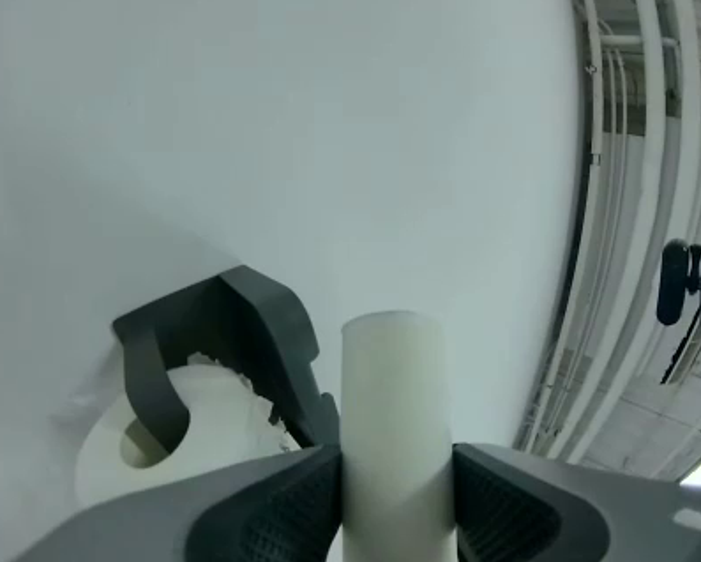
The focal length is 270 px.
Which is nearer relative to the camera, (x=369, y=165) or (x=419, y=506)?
(x=419, y=506)

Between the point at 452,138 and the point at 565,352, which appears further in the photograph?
the point at 565,352

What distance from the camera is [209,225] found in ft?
0.621

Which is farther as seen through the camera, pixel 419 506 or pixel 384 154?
pixel 384 154

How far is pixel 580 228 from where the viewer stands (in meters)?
1.223

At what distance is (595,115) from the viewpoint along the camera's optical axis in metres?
0.864

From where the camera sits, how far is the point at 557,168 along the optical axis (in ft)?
2.457

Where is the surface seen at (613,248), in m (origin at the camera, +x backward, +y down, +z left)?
(-1.060, -0.243, -1.434)

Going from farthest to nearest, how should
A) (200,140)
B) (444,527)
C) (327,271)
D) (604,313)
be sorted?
(604,313) > (327,271) > (200,140) > (444,527)

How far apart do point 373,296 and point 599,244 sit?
5.257 ft

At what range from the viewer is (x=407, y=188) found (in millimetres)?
307

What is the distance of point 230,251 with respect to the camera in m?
0.202

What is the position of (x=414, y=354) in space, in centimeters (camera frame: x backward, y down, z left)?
(-8.8, 2.6, -2.2)

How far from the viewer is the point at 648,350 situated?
972mm

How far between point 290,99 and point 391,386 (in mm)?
228

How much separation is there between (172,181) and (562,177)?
3.906ft

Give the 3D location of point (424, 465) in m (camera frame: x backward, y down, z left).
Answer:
(-0.072, 0.061, -0.023)

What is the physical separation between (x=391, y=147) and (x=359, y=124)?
4.6cm

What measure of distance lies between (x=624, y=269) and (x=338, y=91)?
172.1cm

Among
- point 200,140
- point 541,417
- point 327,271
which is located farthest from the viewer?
point 541,417

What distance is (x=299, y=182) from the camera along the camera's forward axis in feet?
0.742

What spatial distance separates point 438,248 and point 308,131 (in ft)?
0.780

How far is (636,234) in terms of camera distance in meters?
0.880
